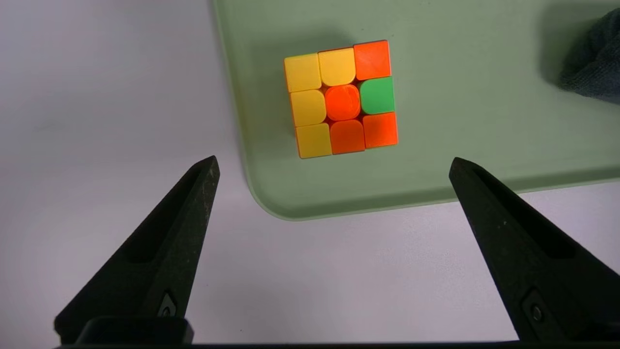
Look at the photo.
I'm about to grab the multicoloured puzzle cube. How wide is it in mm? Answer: 55
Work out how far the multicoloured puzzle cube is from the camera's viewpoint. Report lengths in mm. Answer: 168
